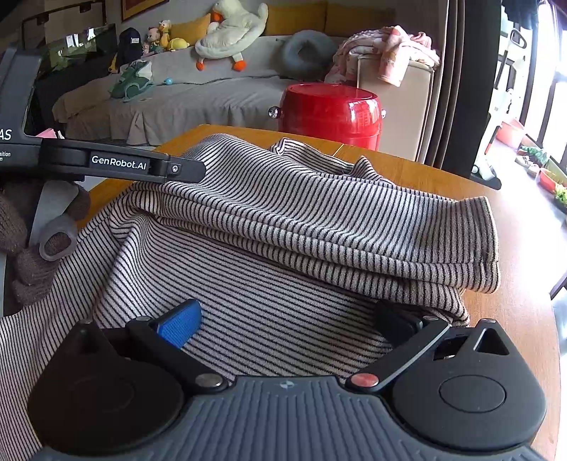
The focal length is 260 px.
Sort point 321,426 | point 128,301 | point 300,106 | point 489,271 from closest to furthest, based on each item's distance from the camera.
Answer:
point 321,426
point 489,271
point 128,301
point 300,106

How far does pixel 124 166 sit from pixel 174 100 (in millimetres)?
1187

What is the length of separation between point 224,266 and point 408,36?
34.69 inches

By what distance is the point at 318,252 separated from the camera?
0.483 ft

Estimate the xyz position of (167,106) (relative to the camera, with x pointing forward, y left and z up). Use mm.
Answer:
(1050, 568, 640)

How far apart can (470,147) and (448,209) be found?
4.411 feet

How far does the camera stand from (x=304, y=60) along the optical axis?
3.745ft

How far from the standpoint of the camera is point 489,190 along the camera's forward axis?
0.898ft

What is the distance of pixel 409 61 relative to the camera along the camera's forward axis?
592mm

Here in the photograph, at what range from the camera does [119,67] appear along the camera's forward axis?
165.0 cm

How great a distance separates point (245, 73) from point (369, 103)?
116.2 cm

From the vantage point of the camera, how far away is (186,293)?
5.59 inches

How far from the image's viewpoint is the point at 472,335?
0.223ft

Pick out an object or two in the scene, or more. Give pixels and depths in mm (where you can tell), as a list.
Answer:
- garment [301, 213]: 174 mm
- brown glove [21, 231]

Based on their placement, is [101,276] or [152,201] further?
[152,201]

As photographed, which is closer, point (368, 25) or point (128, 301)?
point (128, 301)

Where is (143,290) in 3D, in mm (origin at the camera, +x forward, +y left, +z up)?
(140, 86, -30)

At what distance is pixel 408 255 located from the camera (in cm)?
13.2
